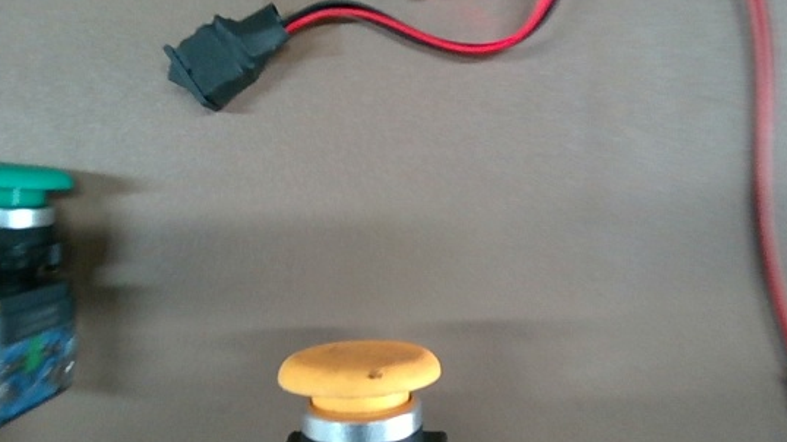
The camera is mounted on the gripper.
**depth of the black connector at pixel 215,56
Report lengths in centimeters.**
17.4 centimeters

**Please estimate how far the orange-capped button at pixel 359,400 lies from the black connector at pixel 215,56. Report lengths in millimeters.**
115 millimeters

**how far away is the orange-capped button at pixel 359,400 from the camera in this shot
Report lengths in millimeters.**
126 millimeters

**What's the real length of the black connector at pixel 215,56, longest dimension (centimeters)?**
3.6 centimeters

